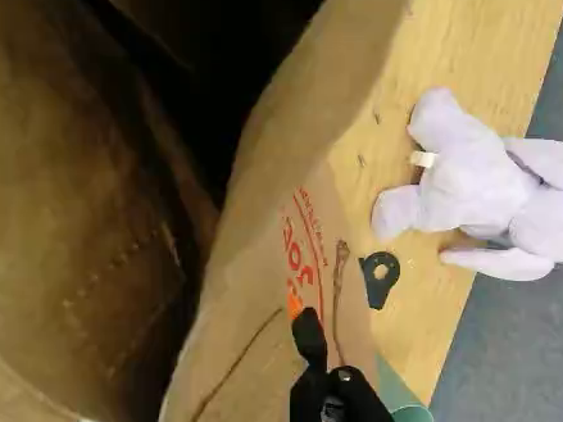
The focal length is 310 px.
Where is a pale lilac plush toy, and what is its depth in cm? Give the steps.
Location: (478, 191)
Endpoints: (469, 268), (523, 139)
Span in pixels = √((523 - 469)² + (268 - 139)²) = 140 px
Physical span ≈ 19.9 cm
Distance from the camera = focal length · physical span / span in pixels = 310 · 19.9 / 140 = 44.1 cm
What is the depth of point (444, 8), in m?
0.45
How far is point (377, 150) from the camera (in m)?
0.49
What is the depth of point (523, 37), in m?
0.48
